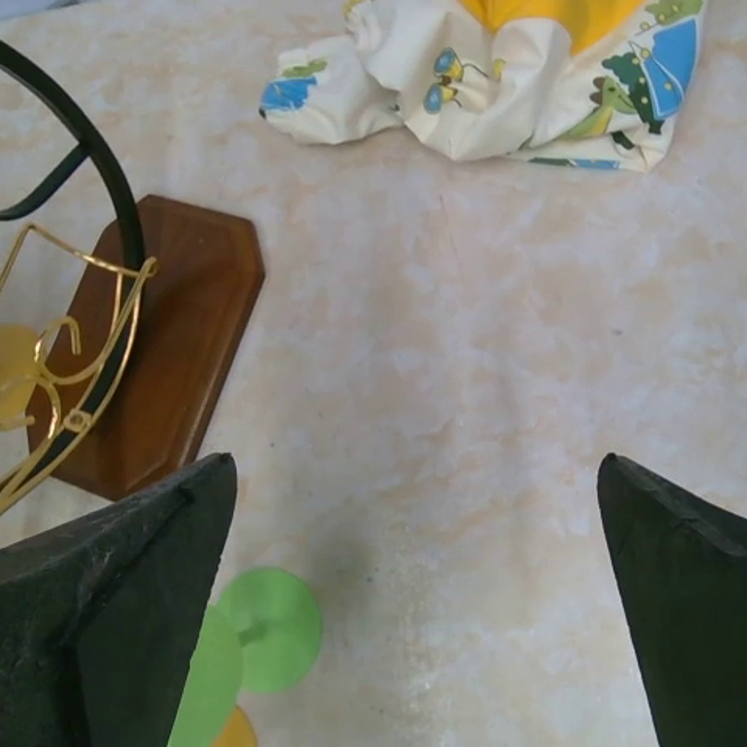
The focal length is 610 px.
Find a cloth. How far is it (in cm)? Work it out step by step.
Pixel: (579, 84)
Opposite edges: (268, 85), (690, 85)
Size in the image = 690 - 268 = 422 px
Physical size ≈ 28.3 cm
Depth = focal length · physical size / size in the image = 610 · 28.3 / 422 = 40.9 cm
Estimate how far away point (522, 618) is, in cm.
36.1
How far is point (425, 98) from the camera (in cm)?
40.8
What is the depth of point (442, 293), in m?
0.411
